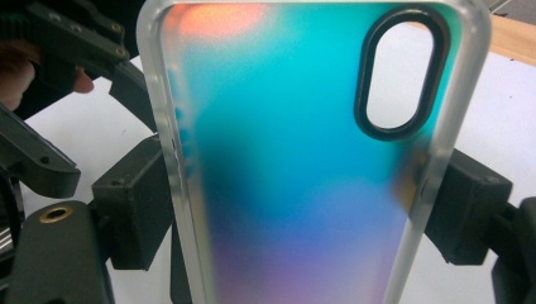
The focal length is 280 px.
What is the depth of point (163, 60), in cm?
7.0
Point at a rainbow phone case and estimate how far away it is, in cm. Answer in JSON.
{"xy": [300, 181], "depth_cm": 8.4}
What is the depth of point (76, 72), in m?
0.16
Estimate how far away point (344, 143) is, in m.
0.08
